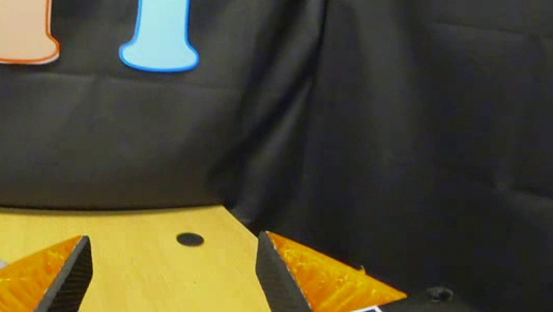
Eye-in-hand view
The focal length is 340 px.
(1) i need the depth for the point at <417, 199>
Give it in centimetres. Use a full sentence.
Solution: From the lens, the point at <417, 199> is about 75.1 cm away.
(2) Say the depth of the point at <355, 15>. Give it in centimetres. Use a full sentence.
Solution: From the viewpoint of this photo, the point at <355, 15> is 82.3 cm away.
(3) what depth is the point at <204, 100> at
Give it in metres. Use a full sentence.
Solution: The point at <204, 100> sits 0.694 m from the camera.
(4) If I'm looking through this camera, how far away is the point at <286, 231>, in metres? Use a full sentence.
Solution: From the viewpoint of this photo, the point at <286, 231> is 0.978 m away.
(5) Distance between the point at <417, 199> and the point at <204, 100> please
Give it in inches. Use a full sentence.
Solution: The vector from the point at <417, 199> to the point at <204, 100> has a length of 22.4 in.
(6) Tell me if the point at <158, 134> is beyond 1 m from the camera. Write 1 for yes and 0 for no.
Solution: 0
